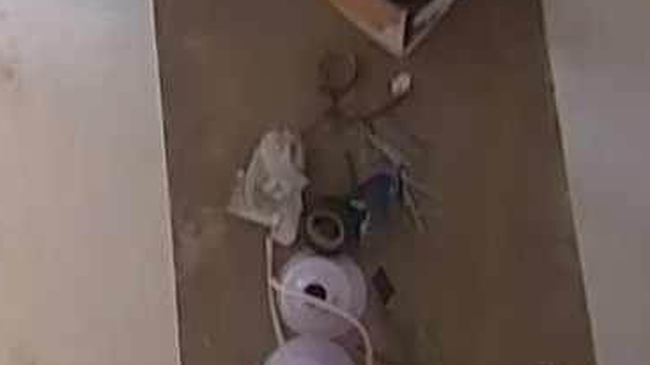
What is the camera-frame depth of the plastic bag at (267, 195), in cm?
99.9
